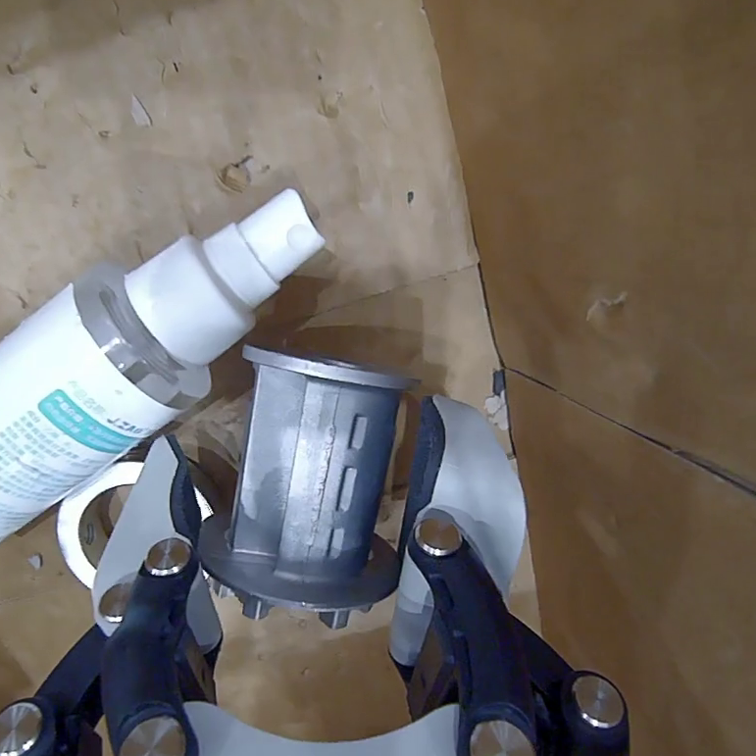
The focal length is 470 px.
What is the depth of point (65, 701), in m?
0.07
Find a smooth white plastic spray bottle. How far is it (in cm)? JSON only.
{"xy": [30, 428], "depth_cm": 10.5}
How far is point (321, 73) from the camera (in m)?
0.11
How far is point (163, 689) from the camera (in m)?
0.07
